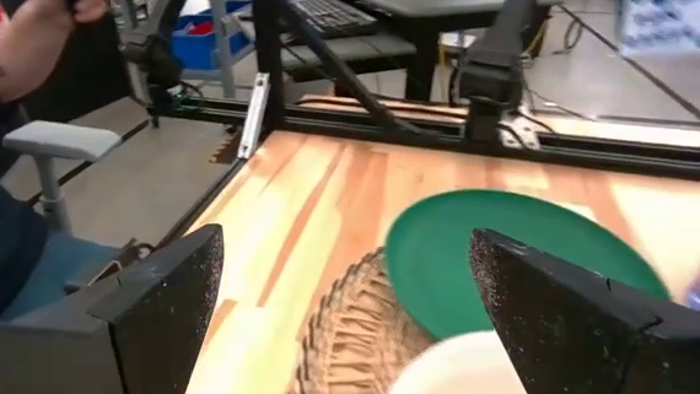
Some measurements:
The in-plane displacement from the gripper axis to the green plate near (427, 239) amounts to 12 centimetres to the right and 17 centimetres down.
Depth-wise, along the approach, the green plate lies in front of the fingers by 31 centimetres.
